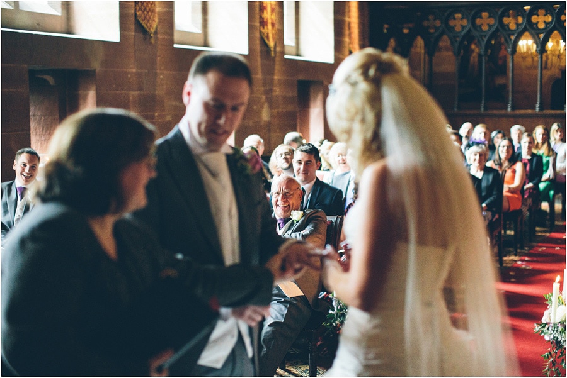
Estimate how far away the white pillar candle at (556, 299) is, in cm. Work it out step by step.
Opposite edges: (557, 275), (553, 322)
Physical span: about 25.1 cm
Apparent span = sqrt((557 - 553)^2 + (322 - 275)^2) = 47 px
Focal length: about 650 px
Depth = focal length * physical span / apparent span = 650 * 25.1 / 47 = 347.1 cm
